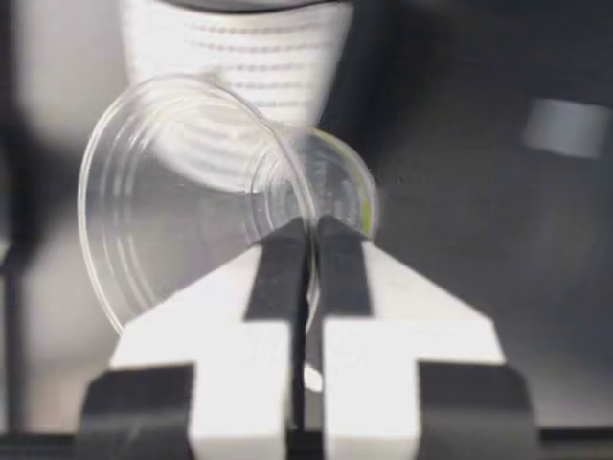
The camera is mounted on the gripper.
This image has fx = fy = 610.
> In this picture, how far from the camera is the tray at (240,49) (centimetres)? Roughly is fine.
30 cm.
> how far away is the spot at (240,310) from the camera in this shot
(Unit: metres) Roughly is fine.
0.08 m.
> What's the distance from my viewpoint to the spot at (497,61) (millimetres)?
243 mm.
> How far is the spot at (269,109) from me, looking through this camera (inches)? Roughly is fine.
12 in.
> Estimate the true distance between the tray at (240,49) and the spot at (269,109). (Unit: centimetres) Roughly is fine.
4 cm.
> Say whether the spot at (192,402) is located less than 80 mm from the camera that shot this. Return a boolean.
True
